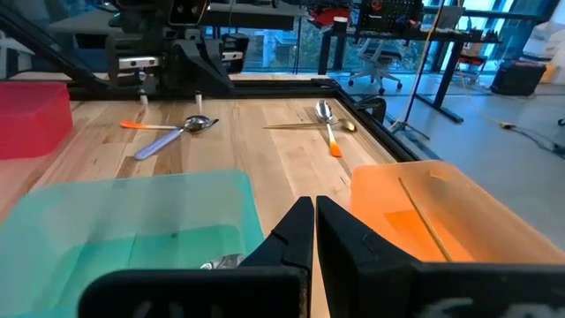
Which has the lower depth value, the spot at [181, 34] or the spot at [516, 36]? the spot at [181, 34]
For this image, is the spot at [52, 204] less than 10 centimetres away from the camera? Return a boolean. false
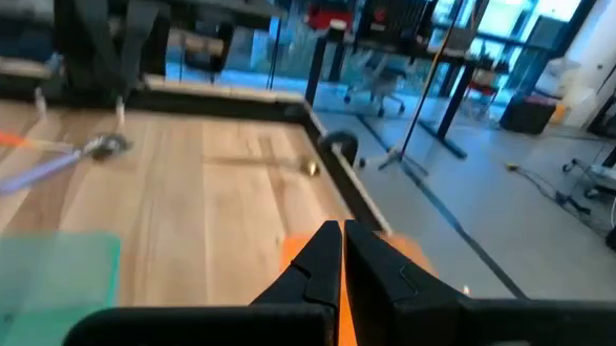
Which has the lower depth value, the spot at [537, 296] or the spot at [257, 99]? the spot at [257, 99]
For this image, is the spot at [559, 15] less than 200 centimetres away from the camera? Return a boolean. false
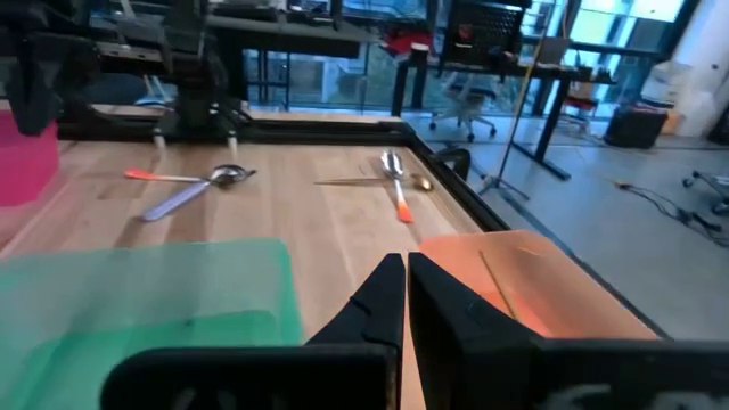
Which has the lower depth value, the spot at [185, 27] or the spot at [223, 289]? the spot at [223, 289]
For this image, is the spot at [712, 112] less than 190 centimetres away from the camera? Return a boolean. false
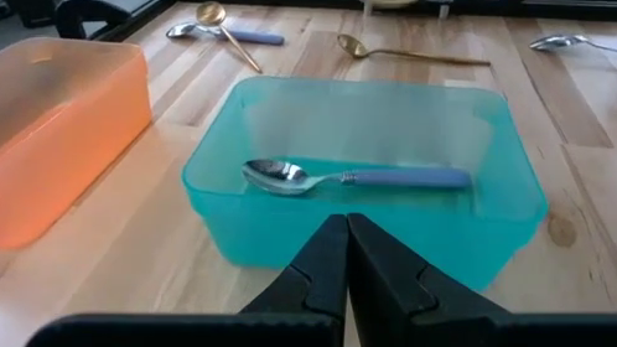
Which has the lower depth value, the spot at [22, 170] or the spot at [378, 43]? the spot at [22, 170]
For this image, is the spot at [239, 53] less than 20 centimetres away from the camera? Return a boolean. false
